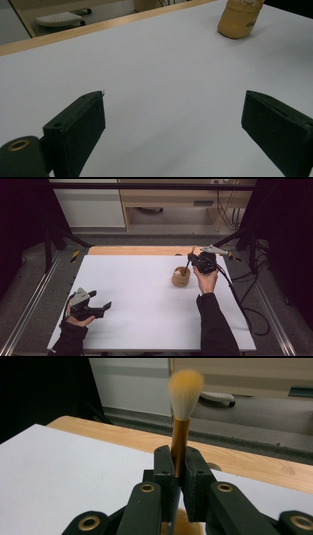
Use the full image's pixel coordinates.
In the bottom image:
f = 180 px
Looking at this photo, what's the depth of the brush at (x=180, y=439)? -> 9.0 centimeters
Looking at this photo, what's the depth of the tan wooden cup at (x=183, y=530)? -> 21.5 centimeters
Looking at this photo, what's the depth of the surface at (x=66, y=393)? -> 132.1 centimeters
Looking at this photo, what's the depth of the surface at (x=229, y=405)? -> 175.4 centimeters
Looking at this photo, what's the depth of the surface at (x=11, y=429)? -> 104.5 centimeters
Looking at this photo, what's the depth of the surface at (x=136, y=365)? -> 137.0 centimeters
